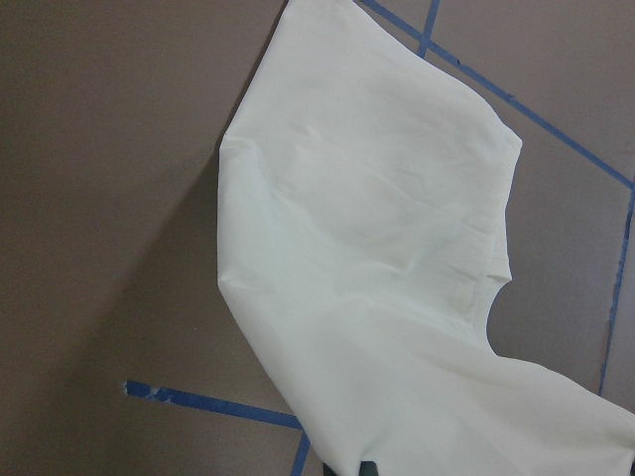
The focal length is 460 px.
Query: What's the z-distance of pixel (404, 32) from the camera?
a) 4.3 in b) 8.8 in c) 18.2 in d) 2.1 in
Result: c
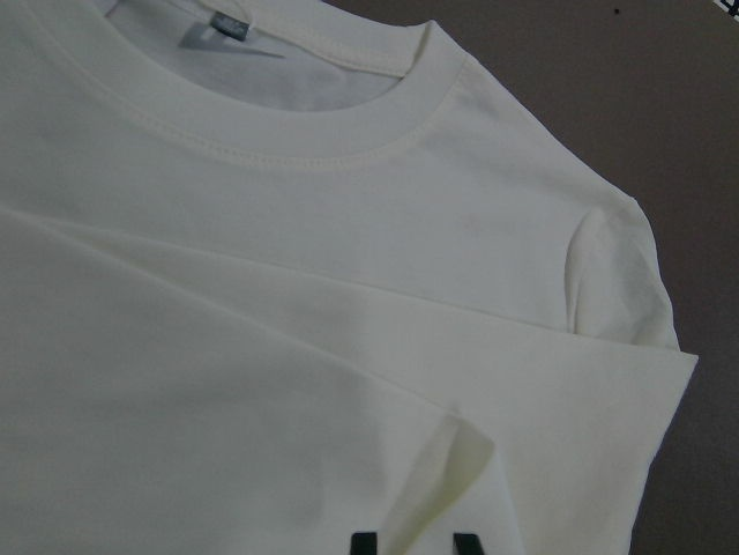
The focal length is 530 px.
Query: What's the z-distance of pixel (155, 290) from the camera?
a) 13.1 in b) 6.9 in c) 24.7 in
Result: b
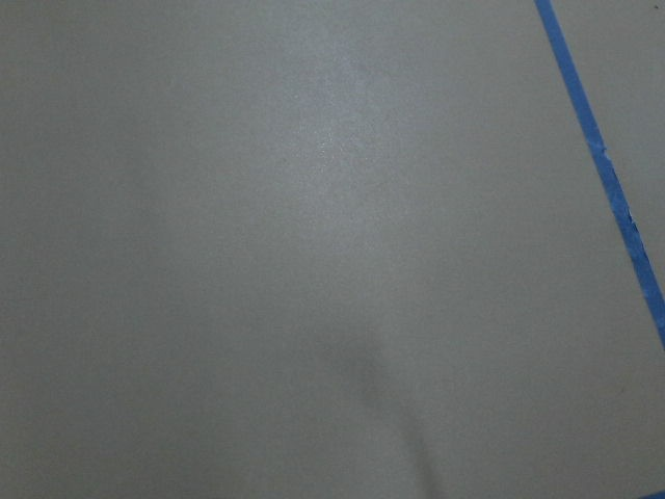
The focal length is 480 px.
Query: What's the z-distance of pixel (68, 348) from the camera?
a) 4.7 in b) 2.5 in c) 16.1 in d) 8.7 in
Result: d
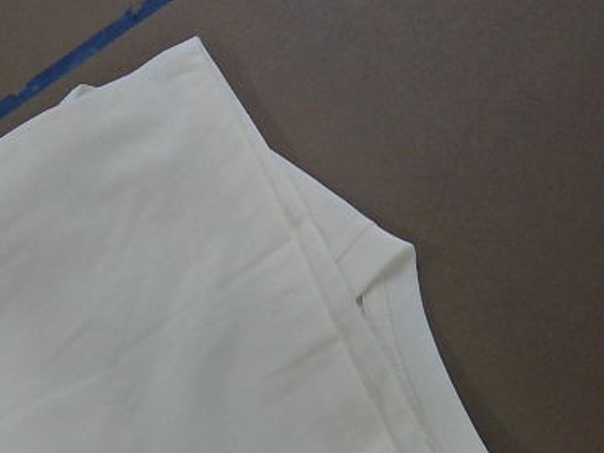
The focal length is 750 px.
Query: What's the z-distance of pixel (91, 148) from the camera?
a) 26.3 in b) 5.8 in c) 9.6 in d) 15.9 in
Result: d
